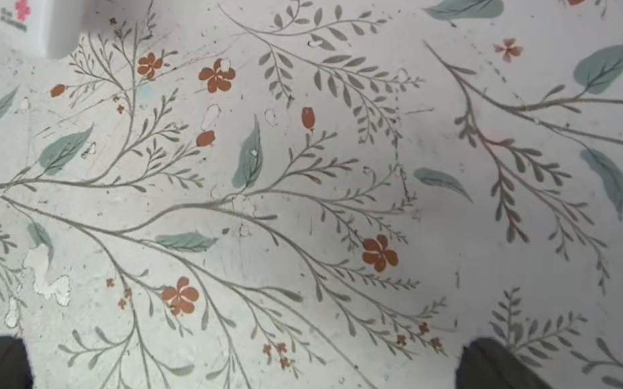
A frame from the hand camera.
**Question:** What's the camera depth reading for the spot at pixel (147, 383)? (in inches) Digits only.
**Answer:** 8.0

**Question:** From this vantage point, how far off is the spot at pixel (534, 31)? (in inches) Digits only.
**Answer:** 8.3

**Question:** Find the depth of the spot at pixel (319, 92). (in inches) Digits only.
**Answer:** 8.3

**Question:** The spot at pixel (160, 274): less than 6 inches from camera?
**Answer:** No

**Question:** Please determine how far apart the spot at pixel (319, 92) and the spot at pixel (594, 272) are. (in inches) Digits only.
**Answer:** 5.0

